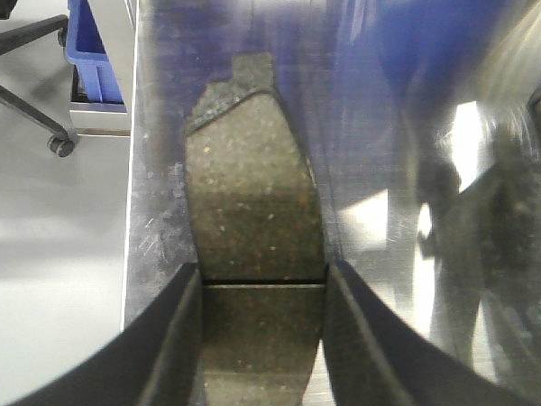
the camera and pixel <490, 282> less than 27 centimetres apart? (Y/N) N.
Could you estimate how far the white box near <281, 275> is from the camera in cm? Not in the image.
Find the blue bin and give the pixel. <95, 48>
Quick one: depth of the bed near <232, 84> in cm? No bed in view.
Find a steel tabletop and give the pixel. <160, 209>
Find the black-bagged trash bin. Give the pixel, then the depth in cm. Not in view.
